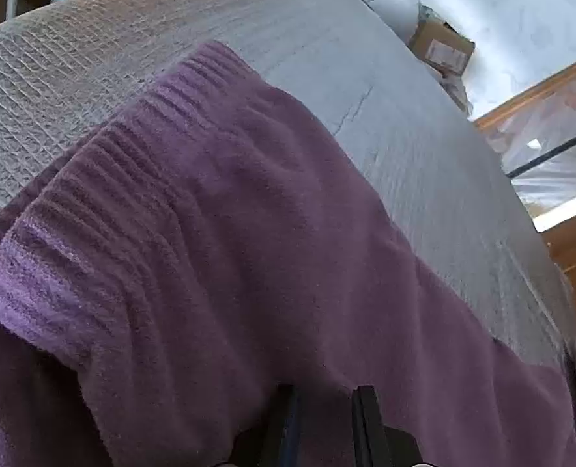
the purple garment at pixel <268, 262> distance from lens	4.2 inches
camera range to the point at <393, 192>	9.8 inches
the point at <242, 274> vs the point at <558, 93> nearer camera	The point at <242, 274>
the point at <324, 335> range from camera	4.2 inches
